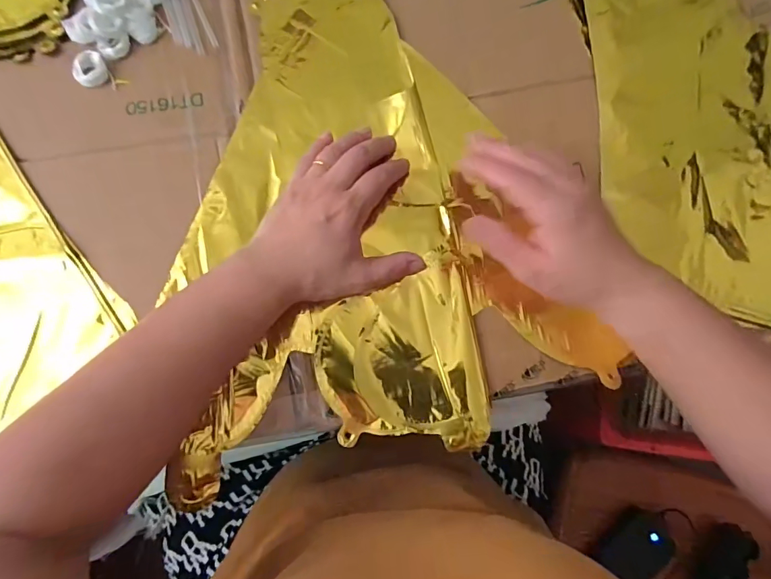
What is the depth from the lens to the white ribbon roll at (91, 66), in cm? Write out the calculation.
Opposite edges: (71, 73), (111, 73)
Physical span parallel to the image plane ≈ 3.3 cm
Apparent span = 111 − 71 = 40 px
Focal length ≈ 420 px
Distance = focal length × physical span / apparent span = 420 × 3.3 / 40 = 34.6 cm
